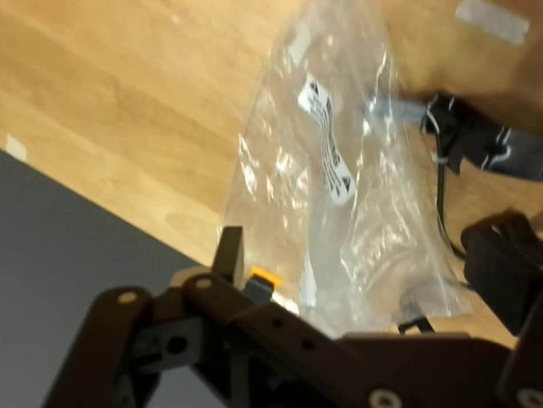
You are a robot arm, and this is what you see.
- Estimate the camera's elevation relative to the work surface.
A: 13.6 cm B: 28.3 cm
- B
